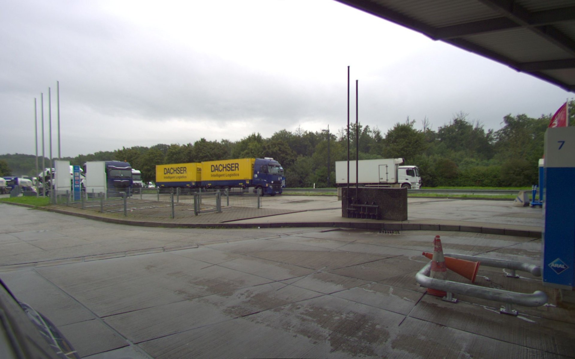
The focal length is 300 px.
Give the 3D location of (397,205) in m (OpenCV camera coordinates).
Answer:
(3.68, 0.85, 9.56)

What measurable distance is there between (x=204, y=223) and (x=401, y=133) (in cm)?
3995

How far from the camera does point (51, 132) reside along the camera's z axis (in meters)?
26.8

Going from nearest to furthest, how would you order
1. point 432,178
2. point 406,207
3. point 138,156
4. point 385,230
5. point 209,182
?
point 385,230, point 406,207, point 209,182, point 432,178, point 138,156

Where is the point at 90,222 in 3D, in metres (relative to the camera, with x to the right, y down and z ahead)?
(-7.75, 1.72, 12.04)

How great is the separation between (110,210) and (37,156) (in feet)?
73.9

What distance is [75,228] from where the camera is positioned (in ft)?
34.2

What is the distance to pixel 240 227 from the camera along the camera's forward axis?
9488 millimetres

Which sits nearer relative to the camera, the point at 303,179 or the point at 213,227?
the point at 213,227

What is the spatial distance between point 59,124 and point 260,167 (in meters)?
17.8

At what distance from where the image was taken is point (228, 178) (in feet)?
110

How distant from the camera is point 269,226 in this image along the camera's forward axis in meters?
9.44

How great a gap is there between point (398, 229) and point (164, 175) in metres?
36.1

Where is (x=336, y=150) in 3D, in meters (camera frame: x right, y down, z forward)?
(8.80, -4.43, 48.96)

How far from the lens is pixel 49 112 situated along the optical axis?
26.5m

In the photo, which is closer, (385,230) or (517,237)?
(517,237)

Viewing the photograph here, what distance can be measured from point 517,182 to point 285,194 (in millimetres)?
27326

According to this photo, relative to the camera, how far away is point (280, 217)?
1126 cm

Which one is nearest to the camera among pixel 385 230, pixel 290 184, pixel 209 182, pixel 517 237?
pixel 517 237

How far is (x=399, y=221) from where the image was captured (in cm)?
947

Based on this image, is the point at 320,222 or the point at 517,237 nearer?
the point at 517,237

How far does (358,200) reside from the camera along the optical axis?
10.2 meters

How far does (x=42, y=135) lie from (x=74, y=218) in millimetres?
20230
